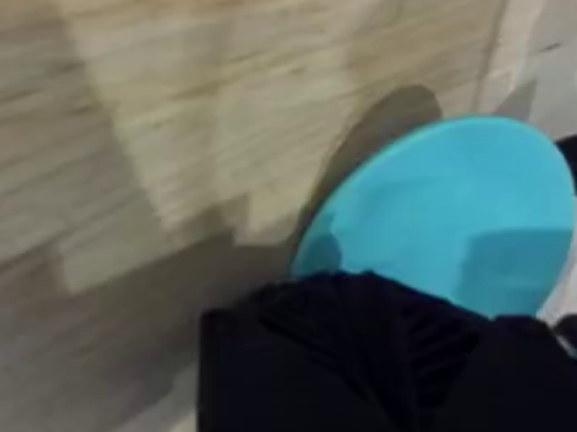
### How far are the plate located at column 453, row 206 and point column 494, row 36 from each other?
0.086 m.

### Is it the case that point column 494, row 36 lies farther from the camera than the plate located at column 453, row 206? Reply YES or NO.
YES.

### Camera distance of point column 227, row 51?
0.142 m.

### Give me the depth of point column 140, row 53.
0.121 m.

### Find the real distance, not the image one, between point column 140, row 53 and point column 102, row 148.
0.020 m.

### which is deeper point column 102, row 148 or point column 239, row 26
Point column 239, row 26.

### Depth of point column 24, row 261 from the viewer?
0.115 m.

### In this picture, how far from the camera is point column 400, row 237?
0.216 m.

